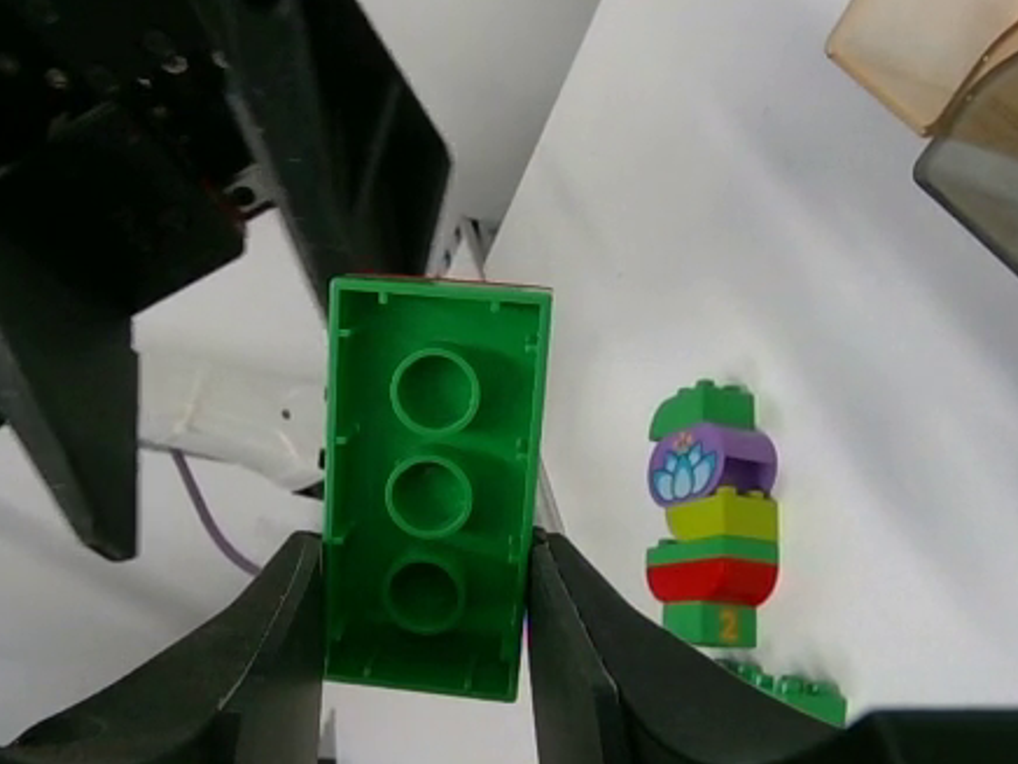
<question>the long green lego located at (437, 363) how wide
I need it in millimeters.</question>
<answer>I'd say 30 millimeters.</answer>
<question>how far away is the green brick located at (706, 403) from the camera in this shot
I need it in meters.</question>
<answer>It's 0.453 meters away.</answer>
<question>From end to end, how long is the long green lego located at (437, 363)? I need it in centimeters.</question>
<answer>I make the long green lego located at (437, 363) about 6.2 centimeters.</answer>
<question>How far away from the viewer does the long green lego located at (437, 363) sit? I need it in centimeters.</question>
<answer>That's 13.4 centimeters.</answer>
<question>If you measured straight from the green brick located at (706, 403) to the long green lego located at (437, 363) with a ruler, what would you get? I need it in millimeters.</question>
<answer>Straight line: 344 millimeters.</answer>
